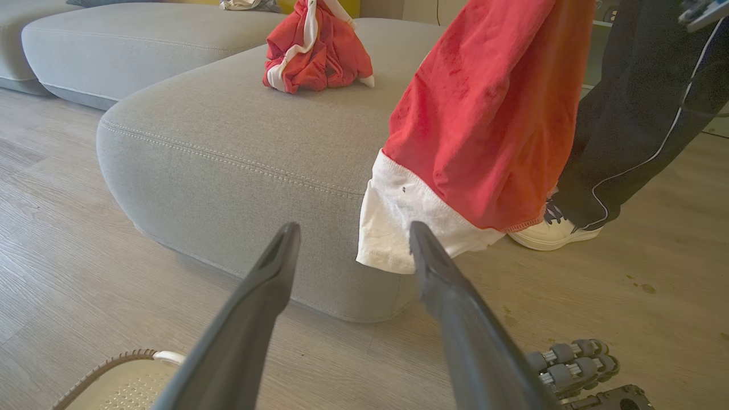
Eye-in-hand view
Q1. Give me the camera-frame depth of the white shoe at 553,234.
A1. About 67.3 cm.

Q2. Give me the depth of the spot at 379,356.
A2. About 49.3 cm.

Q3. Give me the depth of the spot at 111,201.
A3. About 73.6 cm.

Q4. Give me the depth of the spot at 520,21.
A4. About 18.3 cm.

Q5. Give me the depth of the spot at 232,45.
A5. About 73.8 cm.

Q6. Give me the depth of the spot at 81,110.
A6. About 110.3 cm.

